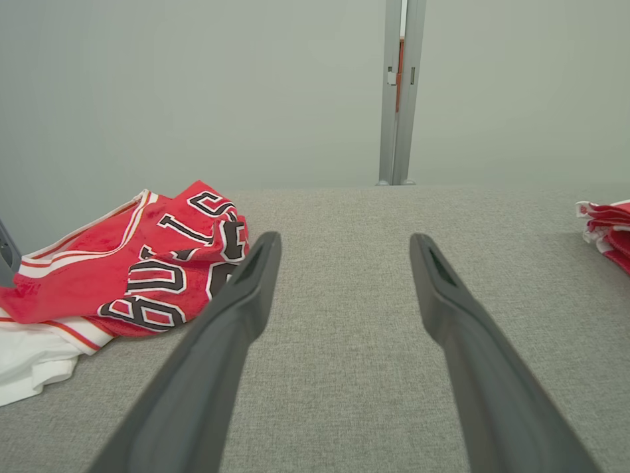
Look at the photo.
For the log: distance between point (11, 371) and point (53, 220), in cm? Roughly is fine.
Close to 77 centimetres.
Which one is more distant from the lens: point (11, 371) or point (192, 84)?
Point (192, 84) is deeper.
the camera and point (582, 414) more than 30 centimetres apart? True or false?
False
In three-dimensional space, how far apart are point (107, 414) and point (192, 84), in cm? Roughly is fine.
Estimated: 65 centimetres.
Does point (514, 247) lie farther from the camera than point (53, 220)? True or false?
False
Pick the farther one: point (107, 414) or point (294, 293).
The farther one is point (294, 293).
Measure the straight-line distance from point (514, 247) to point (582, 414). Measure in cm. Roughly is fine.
Estimated: 16 centimetres.
